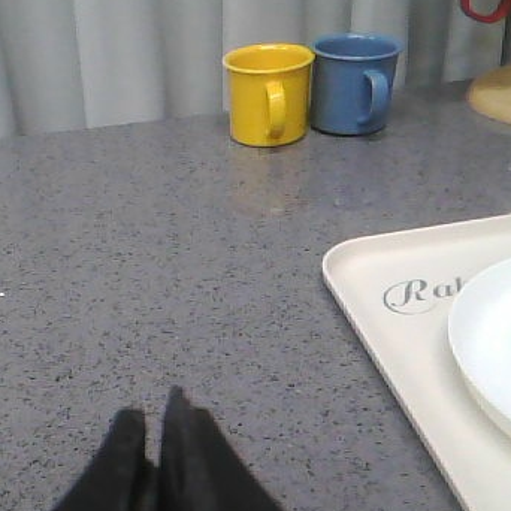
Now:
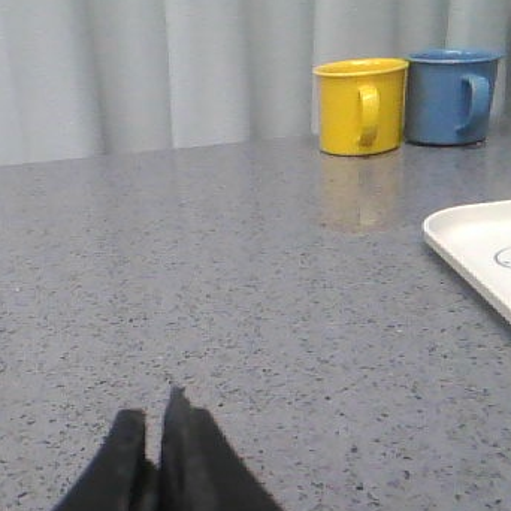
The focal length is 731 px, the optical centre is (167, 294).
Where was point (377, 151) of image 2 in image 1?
[285, 142]
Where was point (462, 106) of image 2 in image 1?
[363, 101]
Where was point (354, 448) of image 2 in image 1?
out of view
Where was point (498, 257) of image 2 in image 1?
[386, 297]
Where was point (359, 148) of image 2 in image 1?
[268, 141]
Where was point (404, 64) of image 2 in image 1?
[309, 58]
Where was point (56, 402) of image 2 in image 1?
out of view
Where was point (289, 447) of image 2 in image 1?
out of view
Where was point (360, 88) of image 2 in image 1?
[268, 86]
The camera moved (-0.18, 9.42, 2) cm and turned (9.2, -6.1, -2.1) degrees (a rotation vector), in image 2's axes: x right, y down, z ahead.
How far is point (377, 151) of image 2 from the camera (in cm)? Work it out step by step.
Same point in image 1: (285, 142)
Lens distortion: small
Without the rotation = (285, 142) rotated by (-9.2, 6.1, 2.1) degrees = (367, 265)
Shift in y = 265 - 151 = 114 px
Pixels from centre = 265 - 294 = -29 px
Depth = (focal length * move down - pixels from centre * move ahead) / shift = (731 * 9.42 - (-29) * 2) / 114 = (6886.02 - (-58)) / 114 = 6944.02 / 114 = 60.9 cm
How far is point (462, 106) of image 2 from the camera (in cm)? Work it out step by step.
Same point in image 1: (363, 101)
Lens distortion: small
Without the rotation = (363, 101) rotated by (-9.2, 6.1, 2.1) degrees = (447, 227)
Shift in y = 227 - 106 = 121 px
Pixels from centre = 227 - 294 = -67 px
Depth = (focal length * move down - pixels from centre * move ahead) / shift = (731 * 9.42 - (-67) * 2) / 121 = (6886.02 - (-134)) / 121 = 7020.02 / 121 = 58.0 cm
